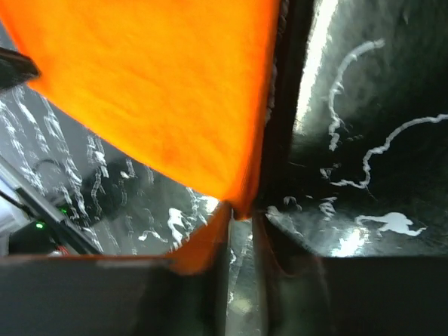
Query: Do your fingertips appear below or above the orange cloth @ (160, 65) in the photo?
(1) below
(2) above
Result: (1)
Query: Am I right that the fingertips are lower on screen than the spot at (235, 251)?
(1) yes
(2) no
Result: (2)
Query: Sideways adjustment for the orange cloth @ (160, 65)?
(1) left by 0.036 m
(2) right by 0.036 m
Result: (1)
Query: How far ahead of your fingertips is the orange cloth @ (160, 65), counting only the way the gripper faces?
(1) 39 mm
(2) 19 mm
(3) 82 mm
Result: (1)
